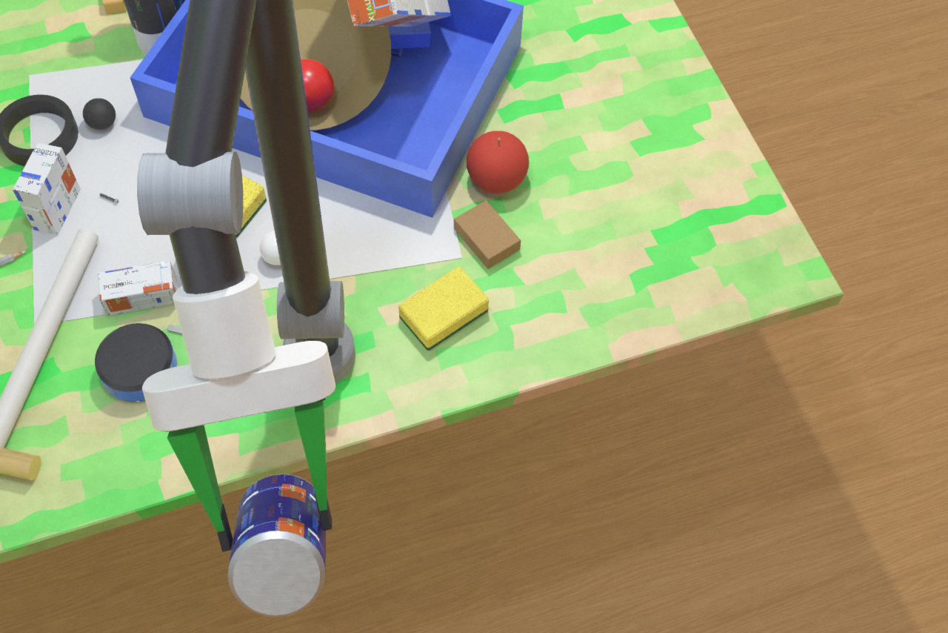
I'd like the distance from the camera to the ball at (98, 113). Report lengths in meters. Digits only.
1.47
I'd like the distance from the camera to the can at (278, 547). Report lengths in meters. Digits only.
0.90
I'd like the distance from the camera to pixel (665, 428). Report lengths in meters. Digits only.
2.06
I'd like the distance from the camera to the box at (47, 188). Report lengths in meters. Digits only.
1.37
I'd like the distance from the camera to pixel (846, 94). Report lengths in meters. Digits only.
2.44
